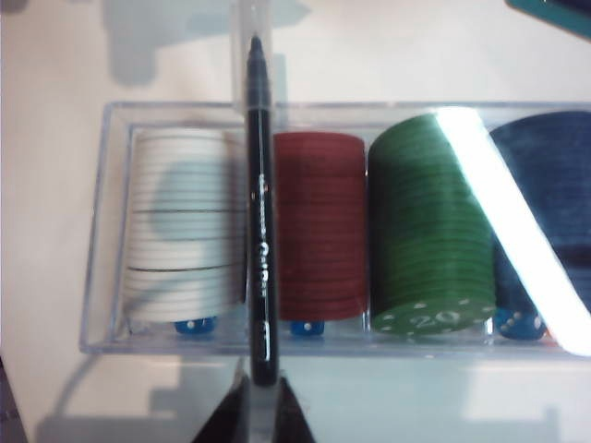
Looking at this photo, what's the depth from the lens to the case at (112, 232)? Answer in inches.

Approximately 6.5 inches.

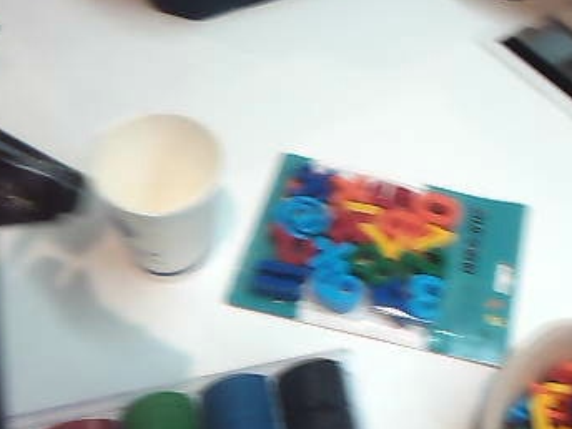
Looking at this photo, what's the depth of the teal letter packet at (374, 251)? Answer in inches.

Approximately 18.9 inches.

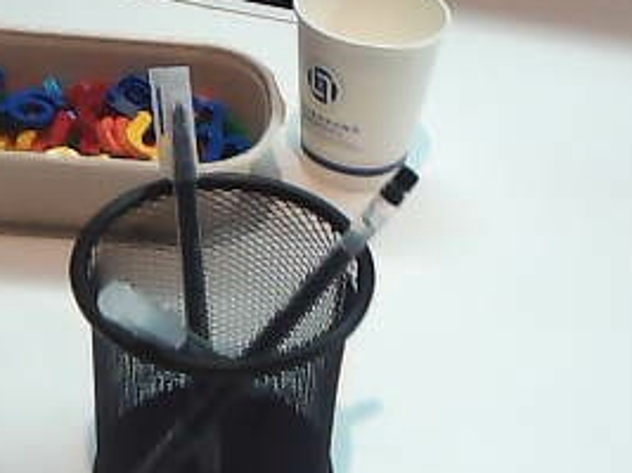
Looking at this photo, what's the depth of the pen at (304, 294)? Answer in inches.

Approximately 12.9 inches.

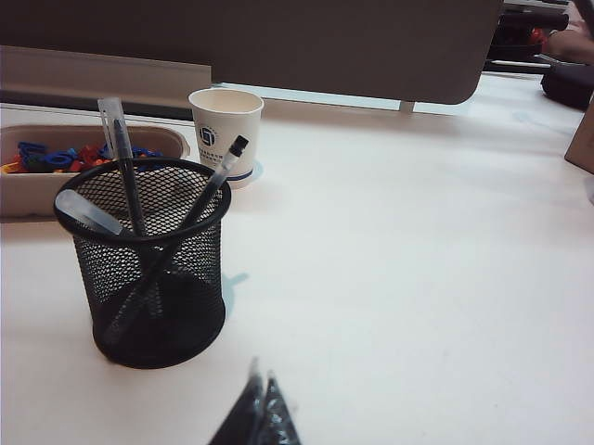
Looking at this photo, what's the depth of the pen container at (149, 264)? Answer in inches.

Approximately 8.3 inches.

